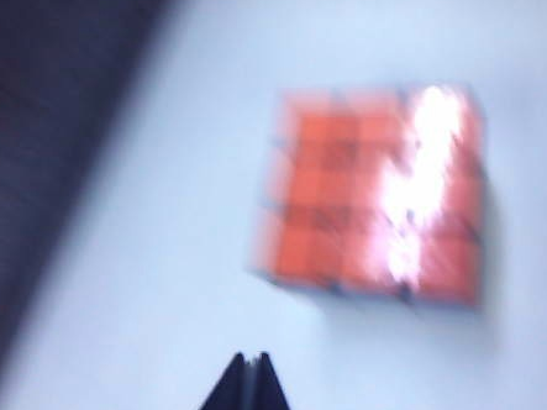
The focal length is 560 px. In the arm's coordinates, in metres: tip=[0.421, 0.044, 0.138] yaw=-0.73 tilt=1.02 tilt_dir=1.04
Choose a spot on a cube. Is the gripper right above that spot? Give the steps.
Cube: pixel (377, 196)
Spot straight below the gripper: (378, 387)
Gap right in the picture ≈ 0.014 m
Gap up in the picture ≈ 0.046 m
Picture right, in the arm's axes = (cos(yaw), sin(yaw)) = (cos(-0.73), sin(-0.73)) = (0.745, -0.667)
Picture up, in the arm's axes = (-sin(yaw), cos(yaw)) = (0.667, 0.745)
Move = gap right × picture right + gap up × picture up = 0.014 × (0.745, -0.667) + 0.046 × (0.667, 0.745) = (0.041, 0.025) m
Target = tip + move = (0.421, 0.044) + (0.041, 0.025) = (0.462, 0.069) m
Distance to move = √(0.041² + 0.025²) = 0.048 m
Lined up (within 0.02 m)? 0.048 ≥ 0.02, so no
